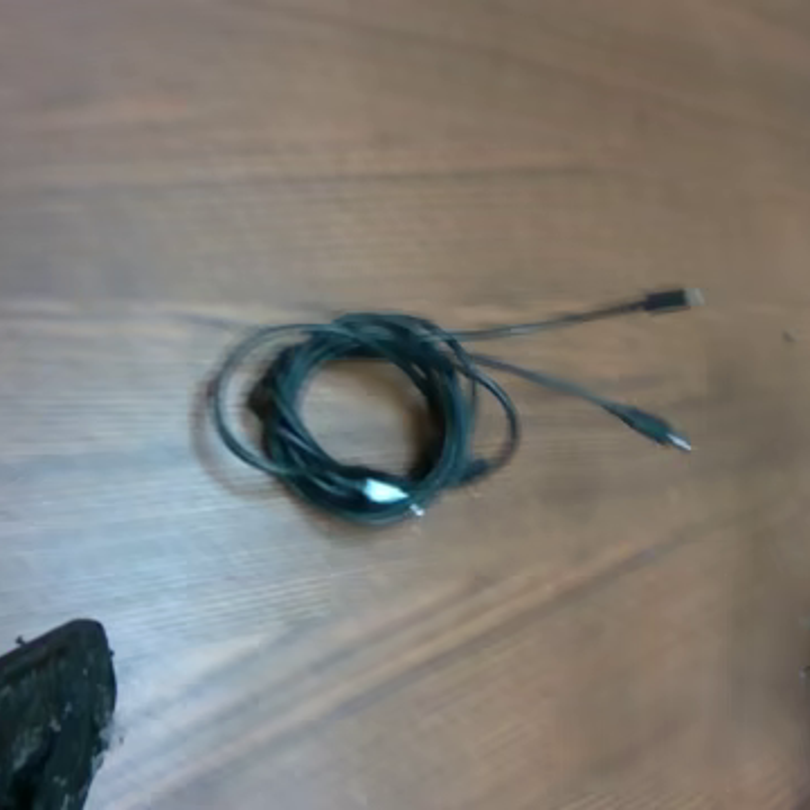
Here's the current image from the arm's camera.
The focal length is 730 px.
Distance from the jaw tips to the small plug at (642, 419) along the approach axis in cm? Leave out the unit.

37.6

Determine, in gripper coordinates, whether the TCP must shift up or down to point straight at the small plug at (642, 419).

down

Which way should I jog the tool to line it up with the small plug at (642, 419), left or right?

right

